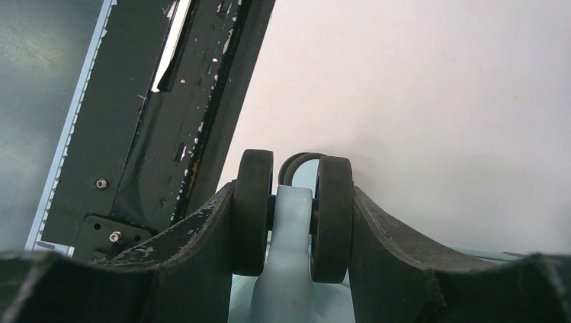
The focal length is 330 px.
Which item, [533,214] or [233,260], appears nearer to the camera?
[233,260]

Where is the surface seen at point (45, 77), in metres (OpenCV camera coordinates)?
(-0.237, -0.083, 0.327)

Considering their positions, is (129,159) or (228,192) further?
(129,159)

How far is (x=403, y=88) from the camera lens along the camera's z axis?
1.129 feet

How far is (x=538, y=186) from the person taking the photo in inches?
13.81

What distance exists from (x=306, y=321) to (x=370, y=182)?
0.242m

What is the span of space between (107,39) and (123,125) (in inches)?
3.42

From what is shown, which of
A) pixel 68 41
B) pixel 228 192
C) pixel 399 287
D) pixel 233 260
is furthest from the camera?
pixel 68 41

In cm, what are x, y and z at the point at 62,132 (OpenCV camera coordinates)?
(-22.1, -2.9, 33.0)

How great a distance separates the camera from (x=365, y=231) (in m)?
0.098

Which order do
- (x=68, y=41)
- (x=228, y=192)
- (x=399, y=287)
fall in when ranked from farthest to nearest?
(x=68, y=41), (x=228, y=192), (x=399, y=287)

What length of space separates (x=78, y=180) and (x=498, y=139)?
440 mm

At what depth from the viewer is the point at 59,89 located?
1.077 ft

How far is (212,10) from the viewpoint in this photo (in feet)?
1.091

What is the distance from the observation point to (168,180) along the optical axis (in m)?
0.335

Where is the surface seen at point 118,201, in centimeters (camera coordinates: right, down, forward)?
(-16.6, 4.0, 33.2)

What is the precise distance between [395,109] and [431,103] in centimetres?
4.1

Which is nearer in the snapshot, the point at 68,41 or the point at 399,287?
the point at 399,287

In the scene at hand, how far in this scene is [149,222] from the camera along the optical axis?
33.4 cm

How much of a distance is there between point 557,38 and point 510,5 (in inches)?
2.56

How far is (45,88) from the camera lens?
0.328m

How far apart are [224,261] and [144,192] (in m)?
0.293

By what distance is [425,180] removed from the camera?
0.347 meters
